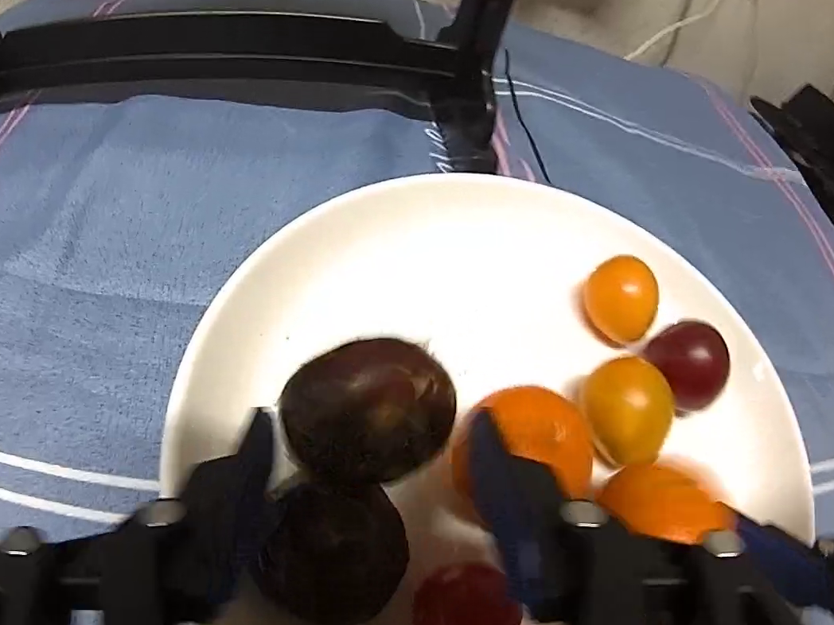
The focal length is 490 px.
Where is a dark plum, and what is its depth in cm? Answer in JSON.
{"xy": [371, 409], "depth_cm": 9.4}
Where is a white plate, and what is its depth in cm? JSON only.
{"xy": [468, 266], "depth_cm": 21.0}
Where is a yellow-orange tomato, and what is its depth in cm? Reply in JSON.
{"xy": [618, 295], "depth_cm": 18.9}
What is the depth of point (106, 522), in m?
0.131
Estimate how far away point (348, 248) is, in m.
0.190
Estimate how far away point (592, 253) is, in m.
0.217
